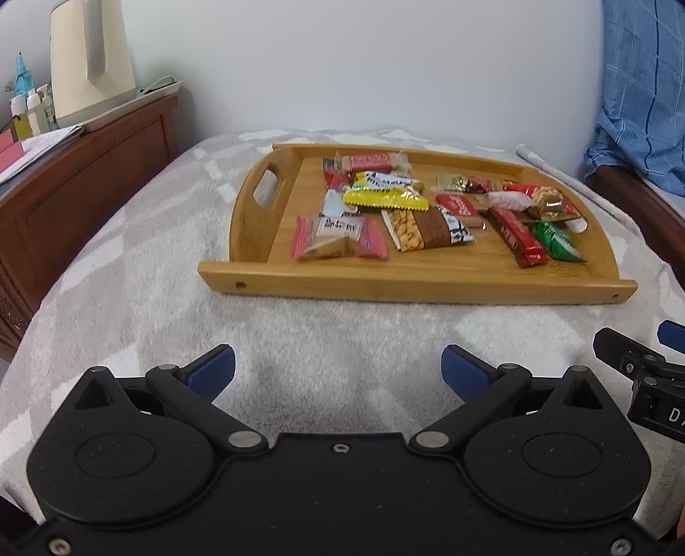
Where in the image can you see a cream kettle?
(90, 60)

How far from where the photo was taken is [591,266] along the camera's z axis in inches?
9.49

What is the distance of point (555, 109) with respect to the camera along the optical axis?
1.749ft

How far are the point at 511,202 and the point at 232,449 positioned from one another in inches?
12.41

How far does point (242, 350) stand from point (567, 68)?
79.4 cm

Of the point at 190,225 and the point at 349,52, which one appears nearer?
the point at 190,225

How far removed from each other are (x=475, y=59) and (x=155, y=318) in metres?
0.682

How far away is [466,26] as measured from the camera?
45.4 centimetres

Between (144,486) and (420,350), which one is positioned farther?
(420,350)

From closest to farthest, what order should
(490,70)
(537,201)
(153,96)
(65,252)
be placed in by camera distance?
(537,201) < (65,252) < (153,96) < (490,70)

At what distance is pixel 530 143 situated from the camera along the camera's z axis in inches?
23.61

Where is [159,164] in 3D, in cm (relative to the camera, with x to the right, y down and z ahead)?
(-34.8, -20.4, 52.3)

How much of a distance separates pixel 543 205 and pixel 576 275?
0.264ft

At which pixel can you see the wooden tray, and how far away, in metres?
(411, 287), 0.208 metres

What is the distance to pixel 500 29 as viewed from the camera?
0.442 metres

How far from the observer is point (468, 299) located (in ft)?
0.713

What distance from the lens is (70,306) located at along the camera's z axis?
0.748 feet

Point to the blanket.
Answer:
(129,257)

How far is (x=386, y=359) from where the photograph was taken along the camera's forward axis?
19.3 centimetres

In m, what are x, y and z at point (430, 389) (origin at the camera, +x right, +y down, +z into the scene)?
(0.055, 0.072, 0.177)
